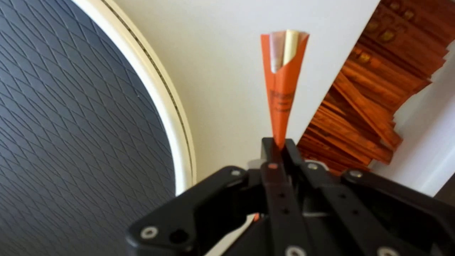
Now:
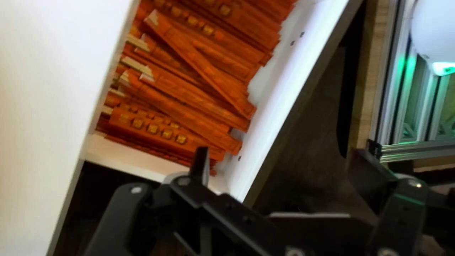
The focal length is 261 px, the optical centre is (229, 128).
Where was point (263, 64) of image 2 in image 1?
[417, 92]
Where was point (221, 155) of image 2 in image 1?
hidden
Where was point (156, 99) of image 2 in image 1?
hidden
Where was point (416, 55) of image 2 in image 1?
out of view
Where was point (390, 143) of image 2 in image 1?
out of view
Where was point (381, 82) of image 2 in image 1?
out of view
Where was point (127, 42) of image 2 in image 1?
hidden
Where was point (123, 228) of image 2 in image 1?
on the gripper
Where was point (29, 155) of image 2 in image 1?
hidden
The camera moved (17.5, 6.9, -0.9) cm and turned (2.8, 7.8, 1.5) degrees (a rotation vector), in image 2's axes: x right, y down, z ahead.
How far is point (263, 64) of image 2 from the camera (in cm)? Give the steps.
Same point in image 1: (417, 92)
Lens distortion: small
Corrected for the turn = (417, 92) rotated by (-2.8, -7.8, -1.5) degrees = (366, 103)
Shift in x = 366 − 263 = 103 px
Pixels from centre = 366 − 229 = 137 px
Depth = (focal length × move right − pixels from centre × move ahead) / shift = (261 × 17.5 − 137 × (-0.9)) / 103 = (4567.5 − (-123.3)) / 103 = 4690.8 / 103 = 45.5 cm
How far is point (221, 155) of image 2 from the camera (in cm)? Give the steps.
Same point in image 1: hidden, so can't triangulate
Estimated depth ≈ 46.6 cm
